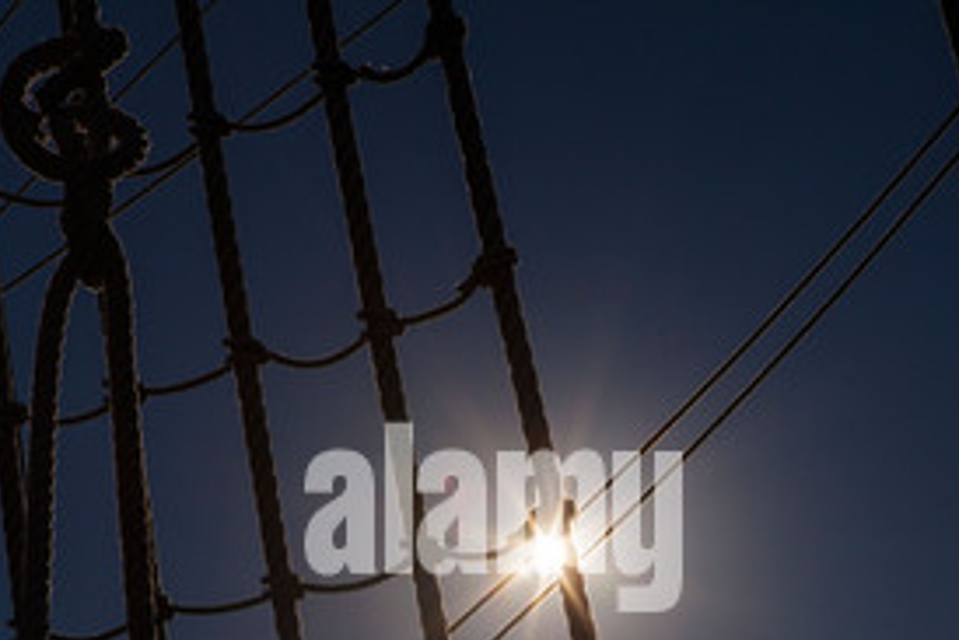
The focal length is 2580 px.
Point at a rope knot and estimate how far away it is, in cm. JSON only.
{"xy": [75, 134], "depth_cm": 395.2}
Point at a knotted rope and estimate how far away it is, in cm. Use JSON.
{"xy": [96, 257], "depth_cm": 389.7}
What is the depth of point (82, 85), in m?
3.970
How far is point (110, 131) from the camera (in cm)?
400.0
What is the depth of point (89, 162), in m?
3.935
